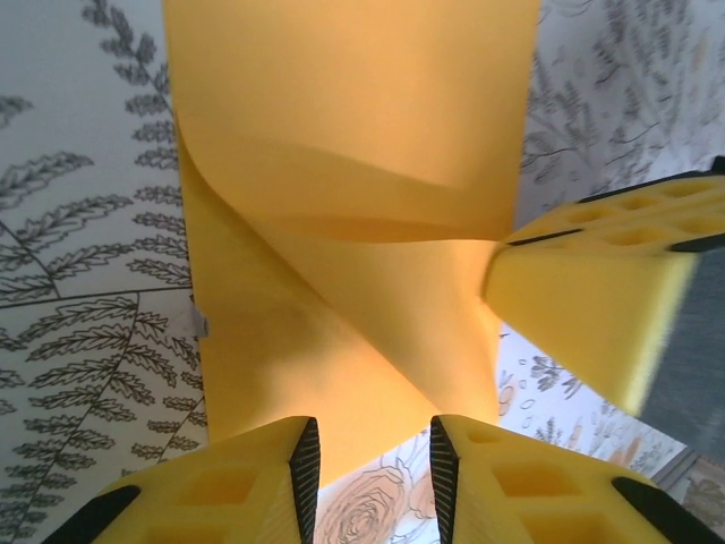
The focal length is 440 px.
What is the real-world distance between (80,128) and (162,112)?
12mm

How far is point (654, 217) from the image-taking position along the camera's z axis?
98 mm

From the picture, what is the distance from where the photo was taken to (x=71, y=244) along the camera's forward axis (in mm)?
68

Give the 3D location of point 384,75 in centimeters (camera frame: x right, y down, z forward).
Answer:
(0.4, -4.3, 9.6)

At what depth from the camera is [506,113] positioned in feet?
0.417

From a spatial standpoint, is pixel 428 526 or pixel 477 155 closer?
pixel 477 155

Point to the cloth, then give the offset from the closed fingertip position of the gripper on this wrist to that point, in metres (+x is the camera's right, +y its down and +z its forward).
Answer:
(340,170), offset (-0.007, -0.056, 0.002)

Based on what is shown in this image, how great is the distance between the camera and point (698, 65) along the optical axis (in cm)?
21.1

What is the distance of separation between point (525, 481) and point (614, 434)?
0.279 m

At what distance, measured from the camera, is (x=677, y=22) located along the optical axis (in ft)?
0.602

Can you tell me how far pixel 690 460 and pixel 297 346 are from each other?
25.68 inches

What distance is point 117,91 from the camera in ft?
0.217

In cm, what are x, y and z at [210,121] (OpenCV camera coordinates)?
(-2.7, -2.6, 7.6)

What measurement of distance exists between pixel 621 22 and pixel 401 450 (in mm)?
166

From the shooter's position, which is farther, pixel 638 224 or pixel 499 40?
pixel 499 40

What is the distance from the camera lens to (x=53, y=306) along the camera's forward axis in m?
0.068

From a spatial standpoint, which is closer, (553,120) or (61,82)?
(61,82)

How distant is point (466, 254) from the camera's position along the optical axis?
100 millimetres
